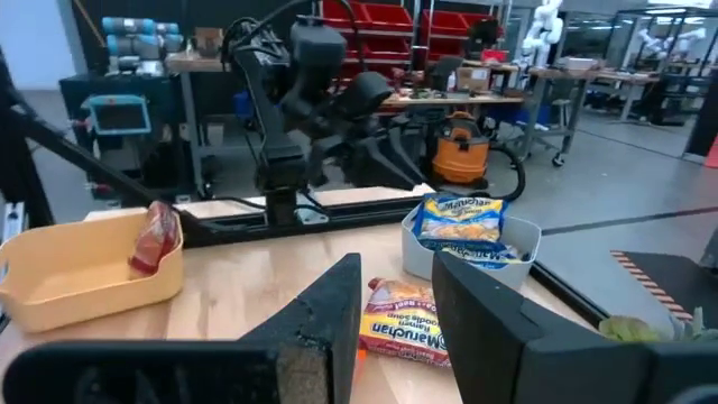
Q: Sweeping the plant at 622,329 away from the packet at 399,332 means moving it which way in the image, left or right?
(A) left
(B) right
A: B
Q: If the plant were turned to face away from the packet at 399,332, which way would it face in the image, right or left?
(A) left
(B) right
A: B
